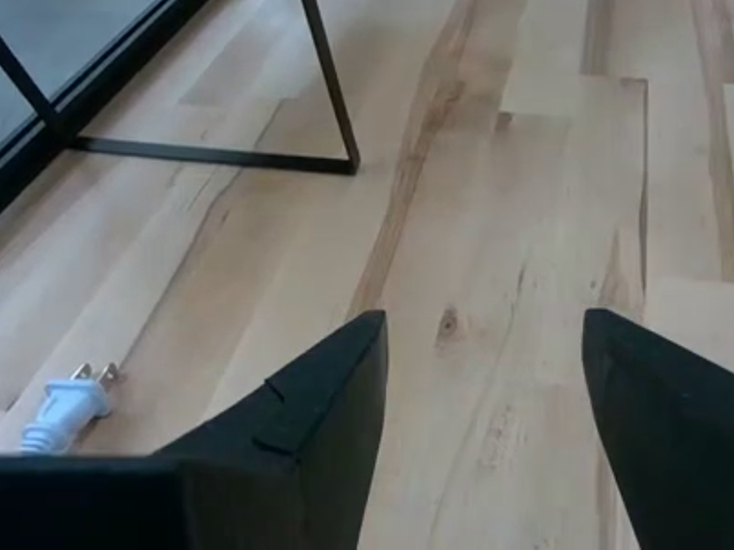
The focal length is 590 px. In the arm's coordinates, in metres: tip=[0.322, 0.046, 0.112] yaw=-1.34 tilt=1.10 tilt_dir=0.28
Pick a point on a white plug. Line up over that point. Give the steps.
White plug: at (75, 403)
Going straight down, the gripper lands at: (502, 533)
Offset right in the picture ≈ -0.166 m
Offset up in the picture ≈ 0.047 m
Picture right, in the arm's axes = (cos(yaw), sin(yaw)) = (cos(-1.34), sin(-1.34)) = (0.229, -0.973)
Picture up, in the arm's axes = (-sin(yaw), cos(yaw)) = (0.973, 0.229)
Move = offset right × picture right + offset up × picture up = -0.166 × (0.229, -0.973) + 0.047 × (0.973, 0.229) = (0.008, 0.172) m
Goal = tip + move = (0.322, 0.046) + (0.008, 0.172) = (0.330, 0.218) m
Distance to move = √(0.008² + 0.172²) = 0.172 m
Already lined up (within 0.02 m)? 0.172 ≥ 0.02, so no
